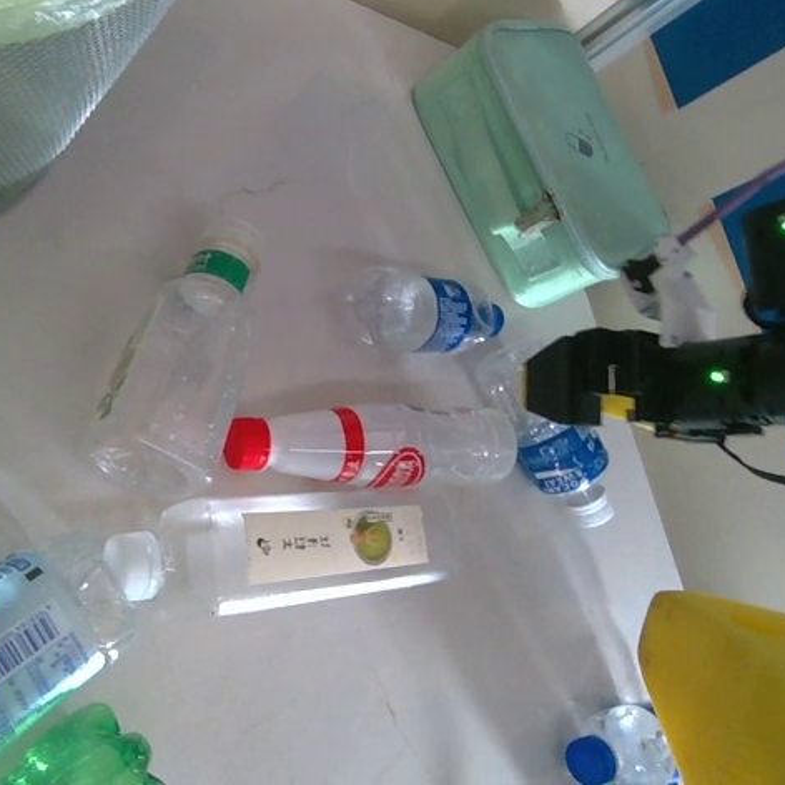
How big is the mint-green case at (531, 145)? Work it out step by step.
True size ≈ 24.1 cm
Opposite edges: (476, 35), (598, 280)
Size in the image = sqrt((598 - 476)^2 + (280 - 35)^2) = 274 px
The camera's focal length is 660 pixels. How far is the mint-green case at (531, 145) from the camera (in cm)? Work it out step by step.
Distance = focal length * true size / size in the image = 660 * 24.1 / 274 = 58.1 cm
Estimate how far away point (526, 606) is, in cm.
50.6
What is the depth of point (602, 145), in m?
0.648
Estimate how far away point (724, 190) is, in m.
0.691
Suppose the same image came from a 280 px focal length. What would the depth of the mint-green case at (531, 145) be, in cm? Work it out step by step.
Distance = focal length * true size / size in the image = 280 * 24.1 / 274 = 24.6 cm
